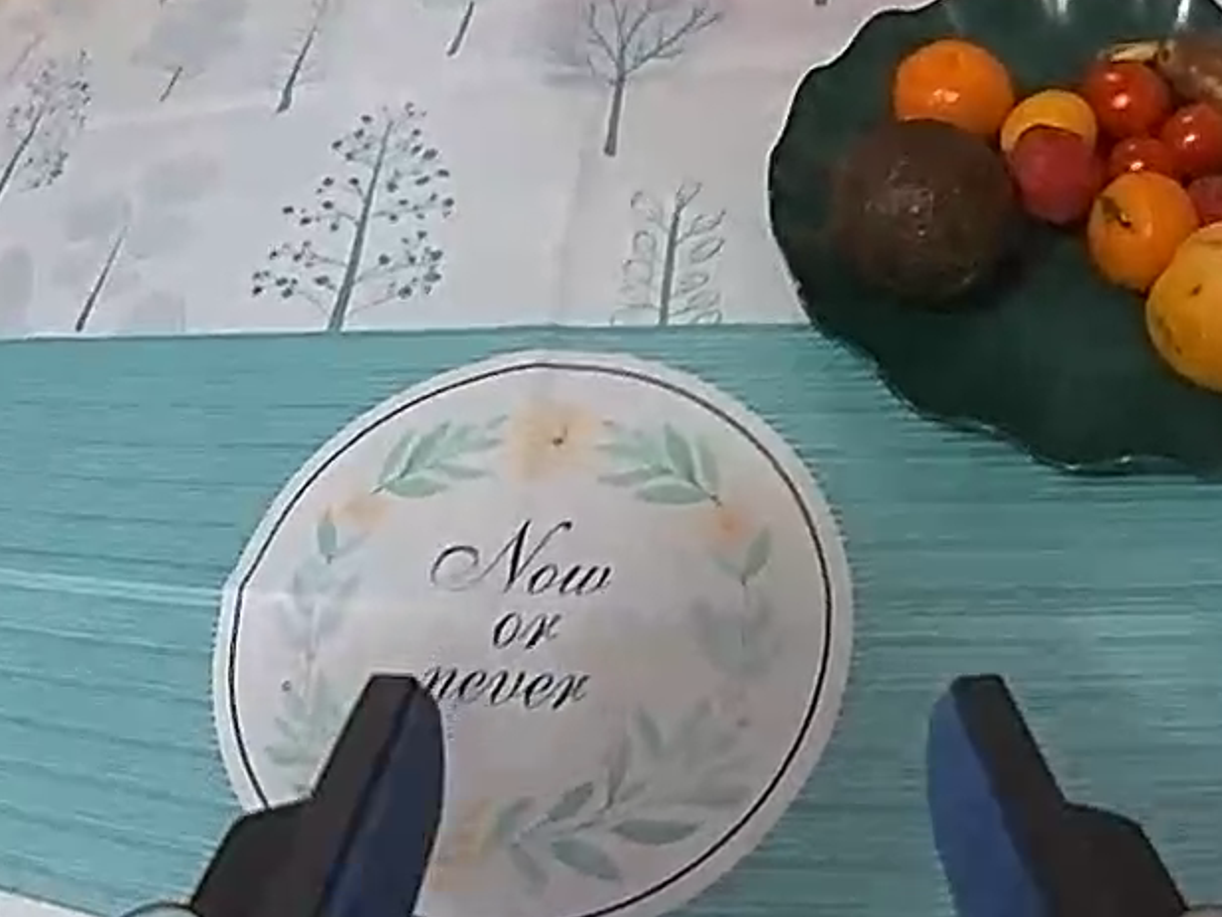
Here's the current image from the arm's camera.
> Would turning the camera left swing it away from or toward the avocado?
Away from
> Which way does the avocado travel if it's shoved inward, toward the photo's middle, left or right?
Left
